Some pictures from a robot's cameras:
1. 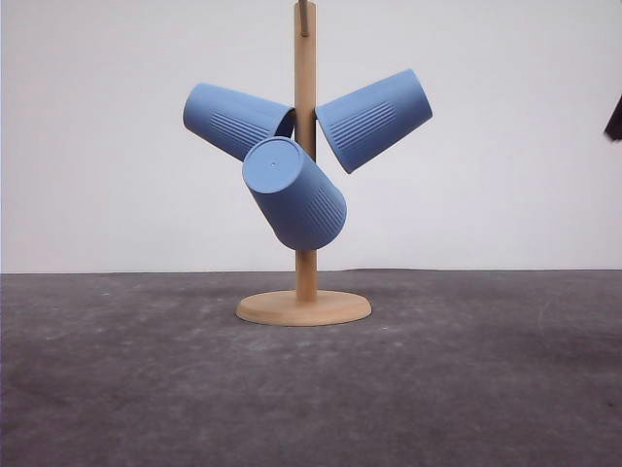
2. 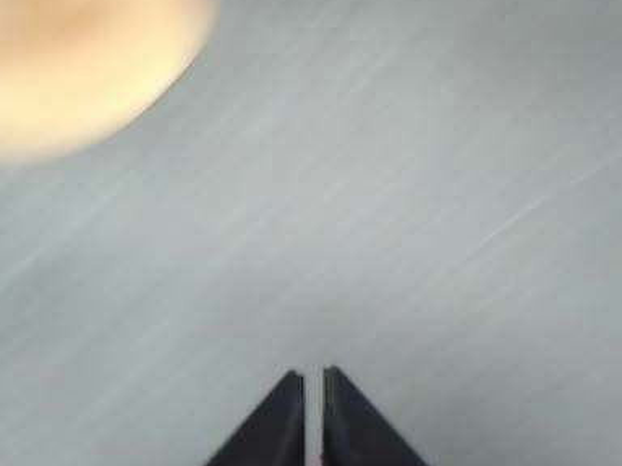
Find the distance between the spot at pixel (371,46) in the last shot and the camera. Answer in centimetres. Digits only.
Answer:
39
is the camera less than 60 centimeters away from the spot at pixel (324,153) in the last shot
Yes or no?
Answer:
Yes.
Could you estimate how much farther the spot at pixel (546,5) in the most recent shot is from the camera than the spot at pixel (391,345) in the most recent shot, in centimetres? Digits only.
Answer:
11
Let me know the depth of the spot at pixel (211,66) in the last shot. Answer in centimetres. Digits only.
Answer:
39
